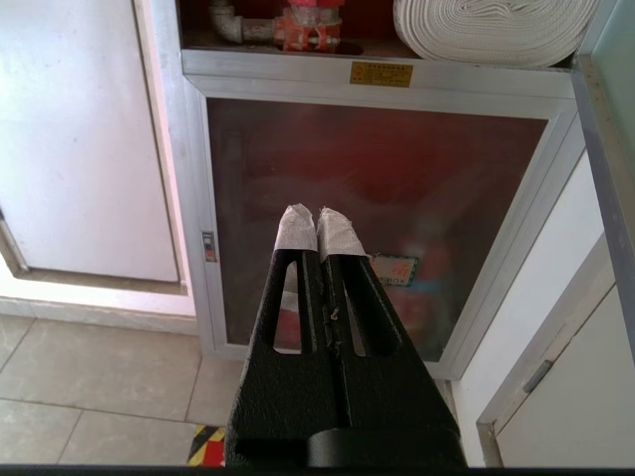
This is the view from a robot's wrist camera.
<question>Give the depth of the spot at pixel <28, 26> relative to the camera.</question>
<answer>83.7 centimetres</answer>
<question>Which one is closer up, the spot at pixel <482, 405> or the spot at pixel <581, 198>?</question>
<answer>The spot at pixel <581, 198></answer>
<question>Checking: how far is the spot at pixel <230, 65> from my camera right now?</question>
<answer>67.5 centimetres</answer>
<question>What's the depth of the spot at pixel <565, 133> in this frame?</question>
<answer>72.9 centimetres</answer>
<question>Say the depth of the spot at pixel <564, 120>.</question>
<answer>71.7 centimetres</answer>
